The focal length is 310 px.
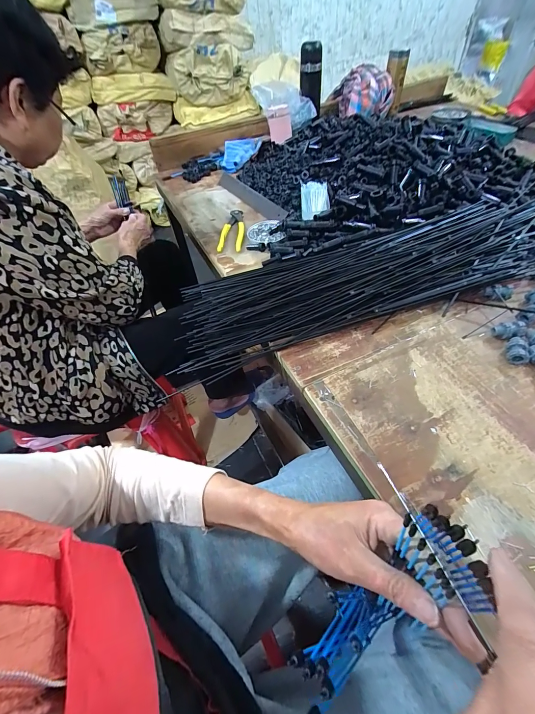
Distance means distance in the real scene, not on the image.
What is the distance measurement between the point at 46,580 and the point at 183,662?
24.3cm

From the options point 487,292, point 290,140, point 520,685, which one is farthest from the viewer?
point 290,140

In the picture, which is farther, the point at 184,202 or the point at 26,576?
the point at 184,202

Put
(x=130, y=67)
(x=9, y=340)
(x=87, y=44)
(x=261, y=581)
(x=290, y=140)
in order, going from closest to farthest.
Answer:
(x=261, y=581) < (x=9, y=340) < (x=290, y=140) < (x=87, y=44) < (x=130, y=67)

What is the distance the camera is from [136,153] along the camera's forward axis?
5.902 ft

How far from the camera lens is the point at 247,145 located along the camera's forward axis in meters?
0.910

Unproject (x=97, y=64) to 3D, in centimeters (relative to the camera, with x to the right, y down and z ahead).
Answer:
(-81.4, -139.8, 149.0)

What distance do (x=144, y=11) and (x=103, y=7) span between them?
0.183m

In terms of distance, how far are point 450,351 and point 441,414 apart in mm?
110

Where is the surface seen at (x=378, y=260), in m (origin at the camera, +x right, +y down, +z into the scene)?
(0.180, -0.156, 0.508)

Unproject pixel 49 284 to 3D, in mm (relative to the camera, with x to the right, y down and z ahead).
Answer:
(-361, -120, 518)

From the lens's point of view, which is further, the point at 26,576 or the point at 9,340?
the point at 9,340

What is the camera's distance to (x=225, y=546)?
1.271 ft

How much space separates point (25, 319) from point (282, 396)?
2.302 feet

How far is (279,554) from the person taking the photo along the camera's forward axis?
381 mm

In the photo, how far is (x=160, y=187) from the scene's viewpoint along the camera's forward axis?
33.64 inches

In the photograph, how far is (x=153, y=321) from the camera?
0.685 metres

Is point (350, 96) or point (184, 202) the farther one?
point (350, 96)

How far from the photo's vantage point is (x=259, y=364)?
111.3 centimetres

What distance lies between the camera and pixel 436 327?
0.473m

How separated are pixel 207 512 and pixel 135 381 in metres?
0.451

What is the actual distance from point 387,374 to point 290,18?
2.549 metres

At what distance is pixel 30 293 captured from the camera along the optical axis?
1.671ft
